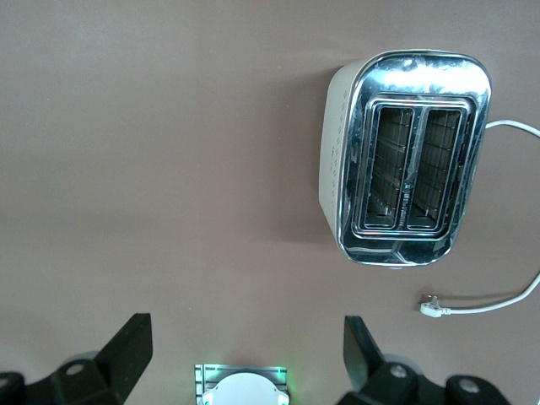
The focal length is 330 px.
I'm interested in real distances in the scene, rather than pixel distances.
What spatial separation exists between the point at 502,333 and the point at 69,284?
86.9 cm

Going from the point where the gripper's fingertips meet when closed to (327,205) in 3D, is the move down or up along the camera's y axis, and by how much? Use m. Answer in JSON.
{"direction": "up", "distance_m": 0.058}

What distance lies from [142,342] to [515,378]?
2.866 feet

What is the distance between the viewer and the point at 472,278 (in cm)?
62.3

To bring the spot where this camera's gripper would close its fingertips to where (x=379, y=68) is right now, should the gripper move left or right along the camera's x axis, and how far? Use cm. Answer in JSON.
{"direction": "right", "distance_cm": 12.0}

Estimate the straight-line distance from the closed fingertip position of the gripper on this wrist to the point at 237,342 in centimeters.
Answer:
55.5

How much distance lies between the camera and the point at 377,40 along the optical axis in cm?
48.6

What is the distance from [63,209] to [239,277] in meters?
0.33

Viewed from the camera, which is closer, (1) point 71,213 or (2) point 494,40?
(2) point 494,40

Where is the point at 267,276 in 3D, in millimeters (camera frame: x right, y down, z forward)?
(-10, 137, 616)

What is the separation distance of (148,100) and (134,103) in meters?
0.02

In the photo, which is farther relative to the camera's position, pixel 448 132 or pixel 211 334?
pixel 211 334

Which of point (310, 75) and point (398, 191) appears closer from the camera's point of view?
point (398, 191)

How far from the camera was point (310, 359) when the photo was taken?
0.68 metres

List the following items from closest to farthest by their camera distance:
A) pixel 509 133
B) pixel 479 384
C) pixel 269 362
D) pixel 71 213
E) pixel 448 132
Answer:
pixel 479 384 → pixel 448 132 → pixel 509 133 → pixel 71 213 → pixel 269 362

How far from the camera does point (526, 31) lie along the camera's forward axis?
1.586 feet

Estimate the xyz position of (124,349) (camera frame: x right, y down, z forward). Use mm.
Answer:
(-55, 55, 121)

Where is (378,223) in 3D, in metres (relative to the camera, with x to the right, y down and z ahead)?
(0.129, 0.023, 0.395)

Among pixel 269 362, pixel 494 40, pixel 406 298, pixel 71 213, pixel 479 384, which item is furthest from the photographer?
pixel 269 362

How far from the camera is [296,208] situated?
0.57m

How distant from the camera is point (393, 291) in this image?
630mm

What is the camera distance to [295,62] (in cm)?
49.5

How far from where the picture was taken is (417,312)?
2.122 feet

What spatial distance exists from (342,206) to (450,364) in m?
0.55

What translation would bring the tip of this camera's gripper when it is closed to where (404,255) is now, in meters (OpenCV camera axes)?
(0.173, 0.003, 0.236)

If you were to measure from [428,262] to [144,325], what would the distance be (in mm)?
362

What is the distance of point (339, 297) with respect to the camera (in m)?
0.63
